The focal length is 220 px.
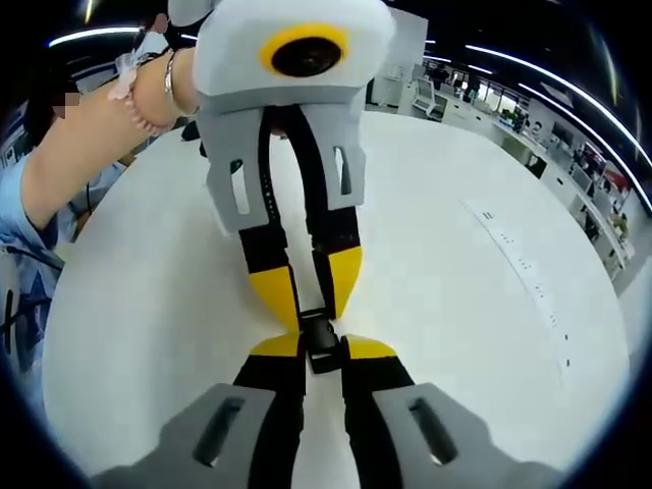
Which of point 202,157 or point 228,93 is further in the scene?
point 202,157

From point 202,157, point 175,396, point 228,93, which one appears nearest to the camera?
point 228,93

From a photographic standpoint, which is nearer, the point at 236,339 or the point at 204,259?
the point at 236,339

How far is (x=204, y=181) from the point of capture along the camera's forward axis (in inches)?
8.55

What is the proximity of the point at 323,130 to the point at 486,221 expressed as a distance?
0.23m

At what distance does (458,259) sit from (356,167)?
12.9 cm

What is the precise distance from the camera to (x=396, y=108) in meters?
3.19

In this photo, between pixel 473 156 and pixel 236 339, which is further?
pixel 473 156

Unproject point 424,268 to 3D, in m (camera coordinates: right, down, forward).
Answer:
(0.076, 0.019, 0.154)

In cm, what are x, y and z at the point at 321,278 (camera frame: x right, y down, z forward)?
(-0.2, 1.9, 11.7)

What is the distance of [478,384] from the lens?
3.56 inches

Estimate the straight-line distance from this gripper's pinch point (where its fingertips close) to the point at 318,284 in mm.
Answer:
35

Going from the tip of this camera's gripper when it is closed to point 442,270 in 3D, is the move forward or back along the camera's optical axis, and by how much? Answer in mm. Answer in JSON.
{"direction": "forward", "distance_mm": 26}

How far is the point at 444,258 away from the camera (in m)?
0.16

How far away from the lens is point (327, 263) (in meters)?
0.11

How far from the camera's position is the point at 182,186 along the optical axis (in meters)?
0.21

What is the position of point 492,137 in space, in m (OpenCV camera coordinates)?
(1.761, -1.127, 1.539)

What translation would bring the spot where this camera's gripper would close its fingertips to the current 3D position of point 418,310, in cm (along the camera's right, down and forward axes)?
(5.1, -1.1, 0.2)

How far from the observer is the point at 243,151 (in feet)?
0.27

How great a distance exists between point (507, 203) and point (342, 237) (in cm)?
32.1

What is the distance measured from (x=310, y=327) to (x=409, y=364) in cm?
6.3

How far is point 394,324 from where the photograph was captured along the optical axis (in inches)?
4.84

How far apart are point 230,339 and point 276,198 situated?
0.14 m

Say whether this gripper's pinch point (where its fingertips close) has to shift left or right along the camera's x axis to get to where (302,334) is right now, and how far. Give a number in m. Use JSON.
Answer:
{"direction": "left", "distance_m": 0.024}

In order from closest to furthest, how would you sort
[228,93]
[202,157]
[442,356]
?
[228,93] < [442,356] < [202,157]

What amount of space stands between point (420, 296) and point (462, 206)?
0.15 meters

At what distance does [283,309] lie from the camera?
4.12 inches
